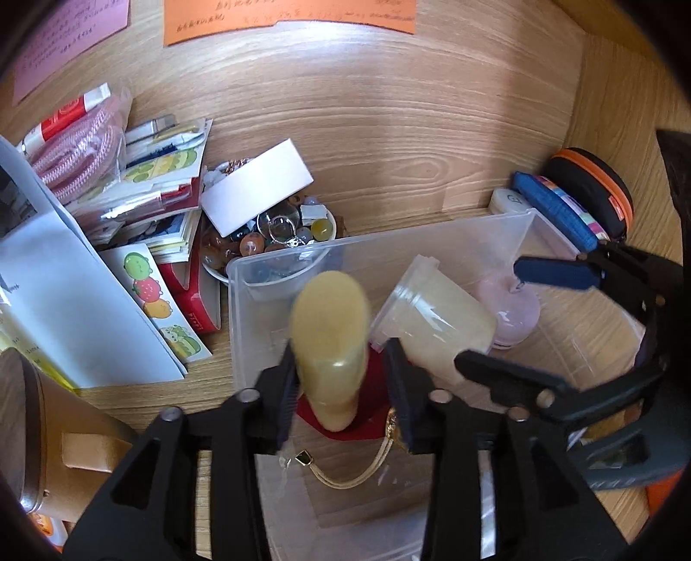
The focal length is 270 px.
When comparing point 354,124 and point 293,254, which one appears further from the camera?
point 354,124

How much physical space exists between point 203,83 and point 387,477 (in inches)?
11.75

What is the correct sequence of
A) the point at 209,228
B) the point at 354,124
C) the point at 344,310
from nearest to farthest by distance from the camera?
the point at 344,310 < the point at 209,228 < the point at 354,124

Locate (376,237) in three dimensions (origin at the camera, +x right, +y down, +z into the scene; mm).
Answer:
(18, -27, 158)

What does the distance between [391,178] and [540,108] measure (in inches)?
9.86

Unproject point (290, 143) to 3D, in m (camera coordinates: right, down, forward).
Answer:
(-0.034, -0.083, 0.143)

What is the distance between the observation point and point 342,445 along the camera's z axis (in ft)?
0.47

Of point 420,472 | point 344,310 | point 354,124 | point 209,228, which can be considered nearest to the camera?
point 344,310

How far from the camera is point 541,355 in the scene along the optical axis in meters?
0.18

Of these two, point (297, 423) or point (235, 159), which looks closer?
point (297, 423)

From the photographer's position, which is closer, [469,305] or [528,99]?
[469,305]

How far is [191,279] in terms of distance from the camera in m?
0.15

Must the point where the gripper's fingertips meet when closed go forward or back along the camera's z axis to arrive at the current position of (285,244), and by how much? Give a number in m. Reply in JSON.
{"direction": "forward", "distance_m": 0.044}

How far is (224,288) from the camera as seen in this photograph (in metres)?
0.21

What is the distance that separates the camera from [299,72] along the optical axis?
0.516ft

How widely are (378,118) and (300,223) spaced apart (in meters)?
0.12

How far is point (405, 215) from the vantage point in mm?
298

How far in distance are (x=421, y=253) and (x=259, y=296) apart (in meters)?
0.11

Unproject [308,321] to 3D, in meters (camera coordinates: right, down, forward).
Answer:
(-0.012, 0.012, 0.081)

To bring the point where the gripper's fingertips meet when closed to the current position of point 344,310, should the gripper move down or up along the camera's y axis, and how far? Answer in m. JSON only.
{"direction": "up", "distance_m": 0.026}

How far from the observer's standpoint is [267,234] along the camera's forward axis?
17.2 cm

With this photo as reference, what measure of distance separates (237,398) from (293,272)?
0.320ft

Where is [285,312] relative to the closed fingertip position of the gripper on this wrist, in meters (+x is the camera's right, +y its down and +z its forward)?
(-0.043, -0.013, 0.053)

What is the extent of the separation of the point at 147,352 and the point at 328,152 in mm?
216

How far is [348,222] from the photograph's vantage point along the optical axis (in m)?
0.28

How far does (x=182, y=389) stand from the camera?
0.513ft

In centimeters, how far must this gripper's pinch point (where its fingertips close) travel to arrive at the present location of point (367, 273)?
6.6
